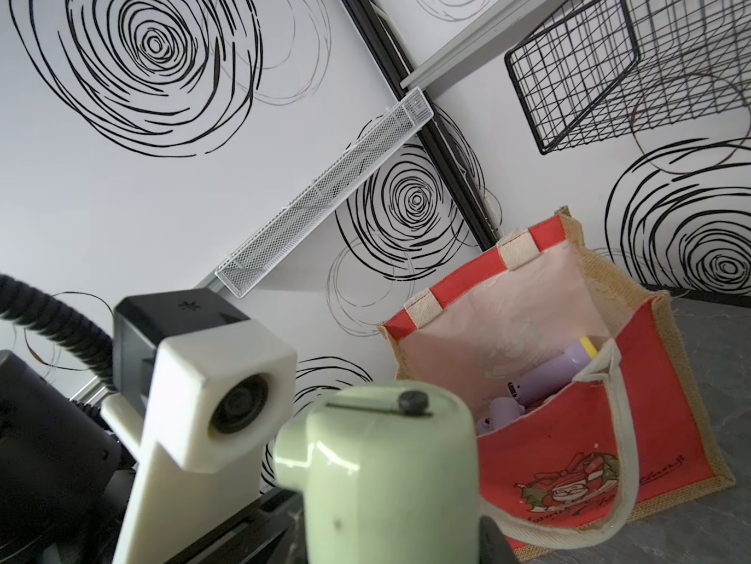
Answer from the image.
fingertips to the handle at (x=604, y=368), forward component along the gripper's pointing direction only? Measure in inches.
5.8
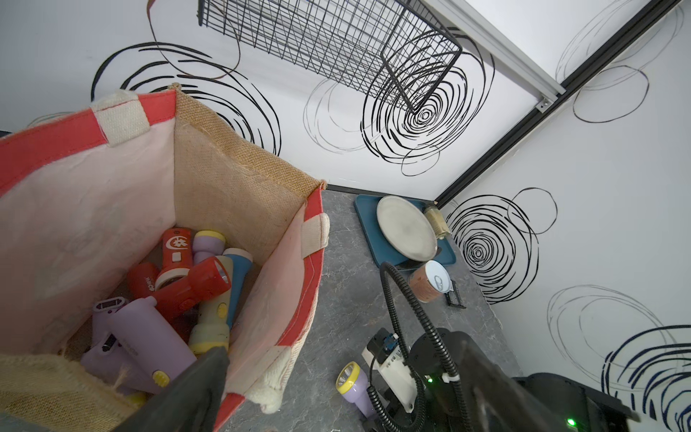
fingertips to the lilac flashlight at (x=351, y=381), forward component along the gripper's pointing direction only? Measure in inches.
6.2
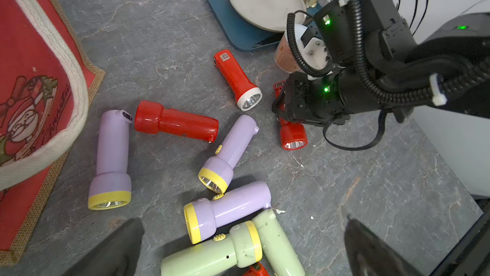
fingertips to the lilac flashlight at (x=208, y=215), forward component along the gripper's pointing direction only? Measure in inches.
4.6
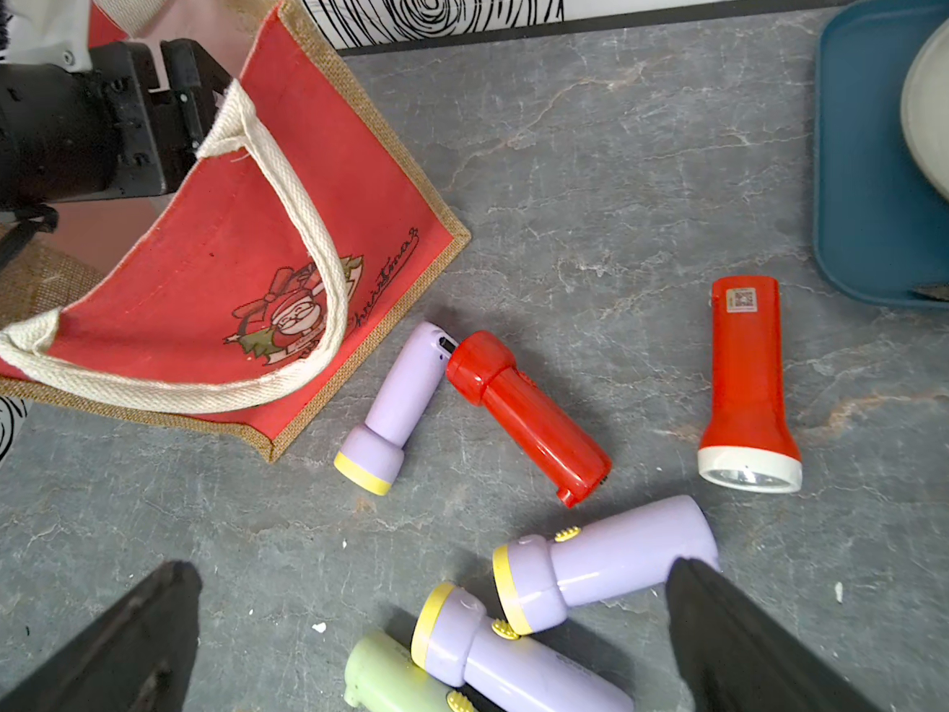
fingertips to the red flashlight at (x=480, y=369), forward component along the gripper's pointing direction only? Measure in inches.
8.5
